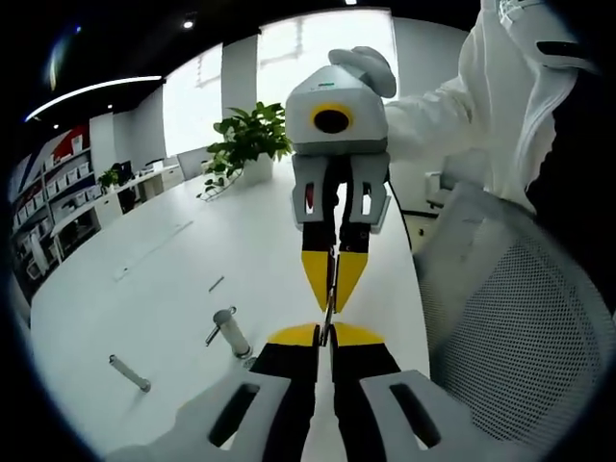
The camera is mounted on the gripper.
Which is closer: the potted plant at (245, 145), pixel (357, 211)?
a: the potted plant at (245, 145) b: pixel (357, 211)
b
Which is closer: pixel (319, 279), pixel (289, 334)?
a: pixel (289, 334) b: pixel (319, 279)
a
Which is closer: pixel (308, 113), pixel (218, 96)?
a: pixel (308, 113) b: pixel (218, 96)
a
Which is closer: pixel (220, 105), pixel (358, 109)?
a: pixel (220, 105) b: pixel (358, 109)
b
